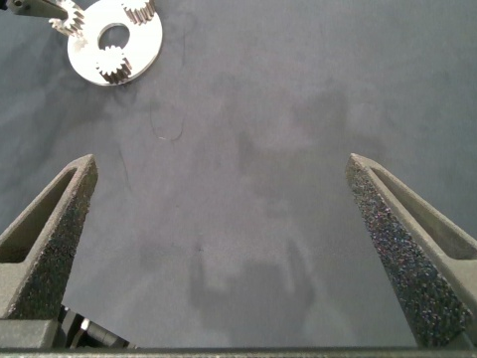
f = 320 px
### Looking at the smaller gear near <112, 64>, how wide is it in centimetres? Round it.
4

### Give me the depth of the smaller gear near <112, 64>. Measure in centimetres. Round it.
41

